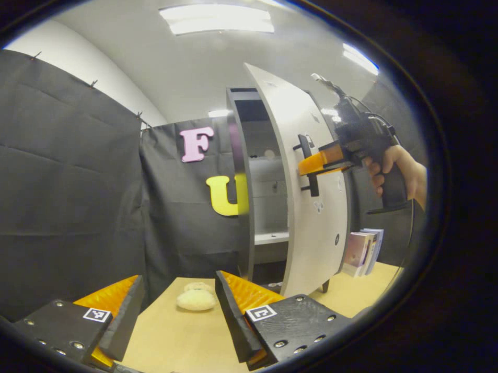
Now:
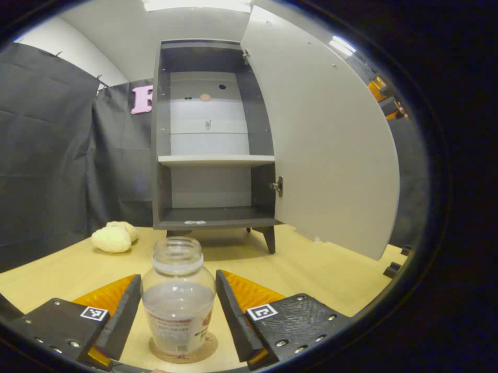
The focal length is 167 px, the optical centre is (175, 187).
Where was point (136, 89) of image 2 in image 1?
[183, 133]
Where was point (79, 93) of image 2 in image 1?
[125, 136]
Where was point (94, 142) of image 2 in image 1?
[148, 193]
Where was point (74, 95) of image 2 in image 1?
[121, 139]
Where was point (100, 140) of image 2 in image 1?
[153, 191]
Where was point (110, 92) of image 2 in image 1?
[155, 134]
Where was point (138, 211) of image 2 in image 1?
[199, 263]
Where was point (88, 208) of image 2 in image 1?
[146, 261]
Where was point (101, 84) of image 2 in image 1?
[143, 123]
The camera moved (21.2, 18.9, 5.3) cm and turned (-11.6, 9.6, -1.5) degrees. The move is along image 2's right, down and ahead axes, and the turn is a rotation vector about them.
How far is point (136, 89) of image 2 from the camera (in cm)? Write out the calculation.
In image 1: (183, 133)
Lens distortion: too large to triangulate
Estimated depth ≈ 126.5 cm
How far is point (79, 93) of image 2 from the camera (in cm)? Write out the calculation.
In image 1: (125, 136)
Lens distortion: too large to triangulate
Estimated depth ≈ 102.4 cm
